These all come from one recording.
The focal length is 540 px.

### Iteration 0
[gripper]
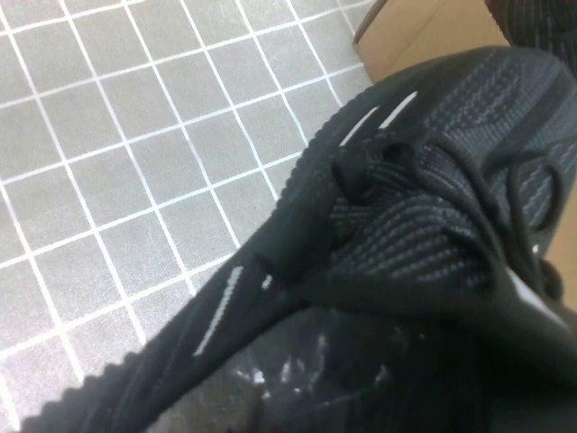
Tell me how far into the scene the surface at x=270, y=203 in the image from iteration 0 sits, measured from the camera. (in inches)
The depth of the surface at x=270, y=203 in the image from iteration 0 is 14.7 inches.
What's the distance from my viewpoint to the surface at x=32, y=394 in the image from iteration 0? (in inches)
The range from the camera to the surface at x=32, y=394 in the image from iteration 0 is 12.0 inches.

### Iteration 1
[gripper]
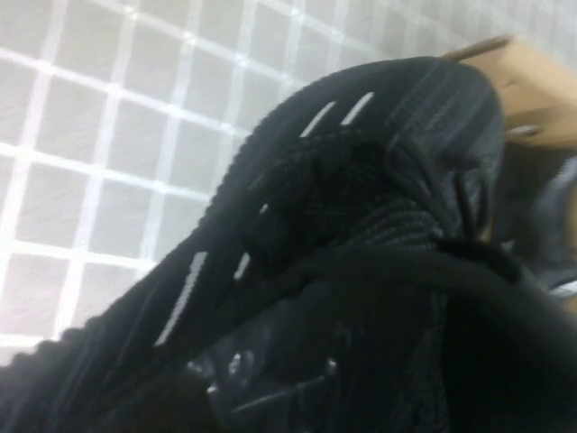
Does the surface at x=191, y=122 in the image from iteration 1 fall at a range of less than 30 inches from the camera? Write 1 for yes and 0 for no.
1
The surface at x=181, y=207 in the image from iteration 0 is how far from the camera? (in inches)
Seen from the camera, the surface at x=181, y=207 in the image from iteration 0 lies at a depth of 14.0 inches.
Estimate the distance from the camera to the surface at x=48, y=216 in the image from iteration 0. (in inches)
The depth at the surface at x=48, y=216 in the image from iteration 0 is 13.1 inches.
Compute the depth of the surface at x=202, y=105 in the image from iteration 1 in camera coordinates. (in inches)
The depth of the surface at x=202, y=105 in the image from iteration 1 is 13.9 inches.
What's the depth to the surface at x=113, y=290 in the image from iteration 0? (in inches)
The distance between the lens and the surface at x=113, y=290 in the image from iteration 0 is 13.0 inches.
